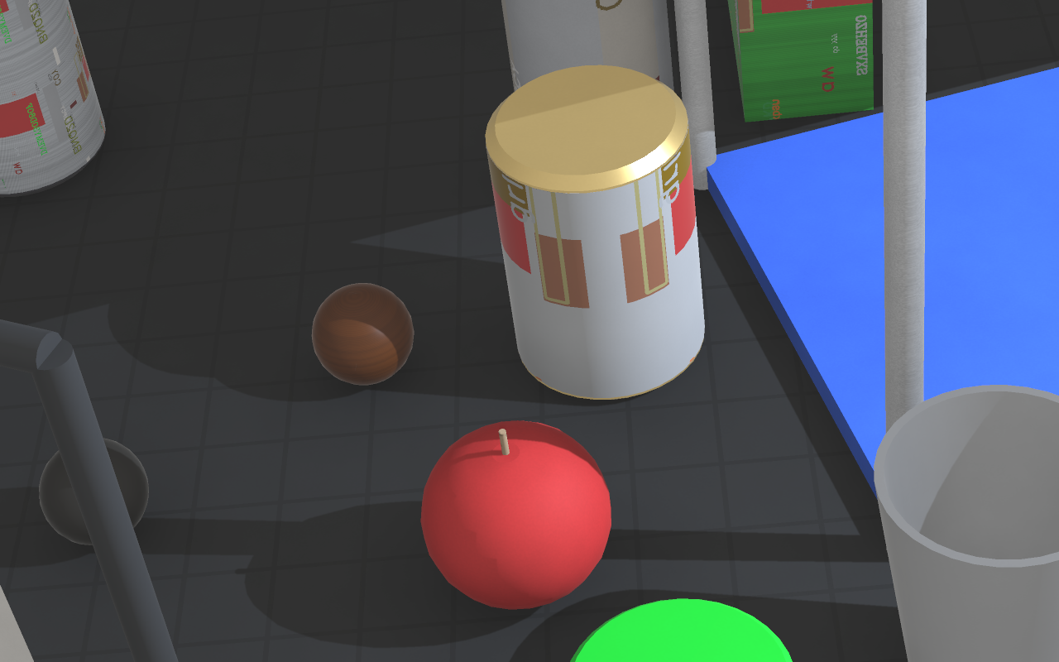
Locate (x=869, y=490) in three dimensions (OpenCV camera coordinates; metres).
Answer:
(0.123, 0.058, 0.810)

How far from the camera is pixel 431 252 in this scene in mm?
938

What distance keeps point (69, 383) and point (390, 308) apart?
0.315m

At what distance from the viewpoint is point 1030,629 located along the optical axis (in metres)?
0.674

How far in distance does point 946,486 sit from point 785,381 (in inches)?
5.63

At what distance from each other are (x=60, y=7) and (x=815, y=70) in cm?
32.6

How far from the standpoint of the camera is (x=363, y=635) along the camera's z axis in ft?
2.579

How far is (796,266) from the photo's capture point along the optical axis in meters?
0.887

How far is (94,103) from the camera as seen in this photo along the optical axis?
3.300 feet

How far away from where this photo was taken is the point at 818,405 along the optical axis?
2.773 feet

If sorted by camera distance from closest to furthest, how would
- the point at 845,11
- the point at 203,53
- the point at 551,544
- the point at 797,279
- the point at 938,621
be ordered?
the point at 938,621, the point at 551,544, the point at 797,279, the point at 845,11, the point at 203,53

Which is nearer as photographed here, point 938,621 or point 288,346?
point 938,621

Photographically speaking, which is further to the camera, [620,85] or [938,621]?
[620,85]

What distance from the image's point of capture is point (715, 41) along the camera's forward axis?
3.373 ft

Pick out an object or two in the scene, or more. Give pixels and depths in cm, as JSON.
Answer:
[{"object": "can", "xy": [598, 230], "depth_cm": 79.9}]

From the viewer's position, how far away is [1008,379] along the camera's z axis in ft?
2.714

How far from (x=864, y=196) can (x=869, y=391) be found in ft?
0.377

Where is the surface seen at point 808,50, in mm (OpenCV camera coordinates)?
(119, -120, 954)
